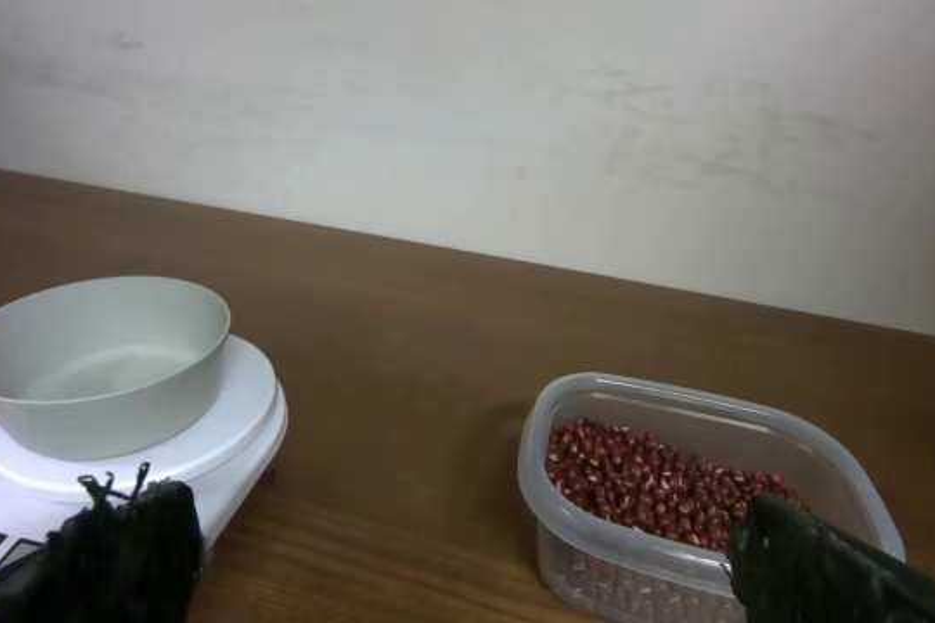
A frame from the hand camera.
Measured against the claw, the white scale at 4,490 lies left.
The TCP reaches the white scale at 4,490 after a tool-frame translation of 0.226 m to the left, 0.118 m down and 0.133 m forward.
